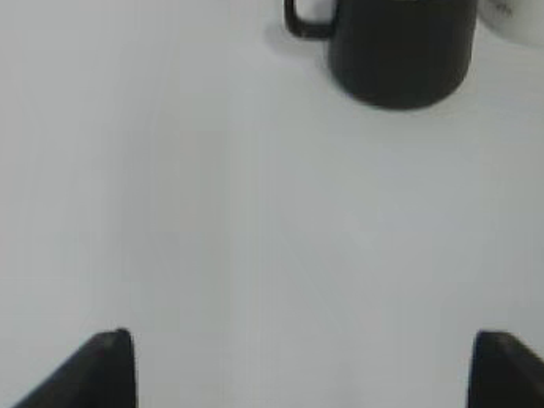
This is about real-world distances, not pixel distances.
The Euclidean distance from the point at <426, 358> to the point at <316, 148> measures 14.4 cm.
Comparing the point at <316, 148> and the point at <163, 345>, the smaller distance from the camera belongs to the point at <163, 345>.
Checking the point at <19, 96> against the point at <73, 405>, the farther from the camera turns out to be the point at <19, 96>.
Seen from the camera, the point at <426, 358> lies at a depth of 37.1 cm.
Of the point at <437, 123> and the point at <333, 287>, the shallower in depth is the point at <333, 287>.
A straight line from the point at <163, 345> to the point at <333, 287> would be 9.0 cm long.
